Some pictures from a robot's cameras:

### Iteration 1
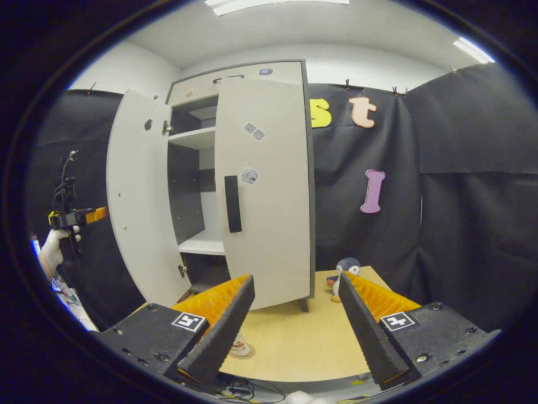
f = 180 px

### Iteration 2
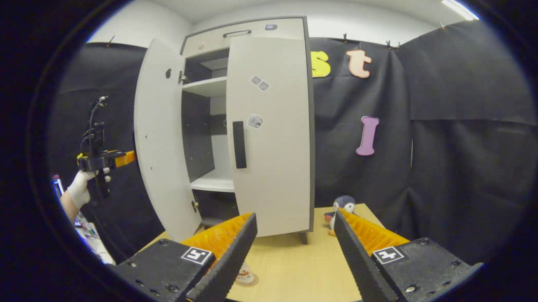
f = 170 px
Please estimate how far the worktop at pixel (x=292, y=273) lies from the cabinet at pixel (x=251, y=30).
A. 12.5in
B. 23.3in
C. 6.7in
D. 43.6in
D
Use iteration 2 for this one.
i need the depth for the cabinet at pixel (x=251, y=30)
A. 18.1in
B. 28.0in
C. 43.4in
A
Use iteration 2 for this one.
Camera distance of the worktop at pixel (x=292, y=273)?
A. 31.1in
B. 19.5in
B
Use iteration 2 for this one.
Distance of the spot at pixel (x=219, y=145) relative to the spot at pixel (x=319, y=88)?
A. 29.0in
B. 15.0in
A
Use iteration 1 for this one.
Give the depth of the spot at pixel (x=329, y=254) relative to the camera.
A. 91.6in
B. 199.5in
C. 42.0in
C
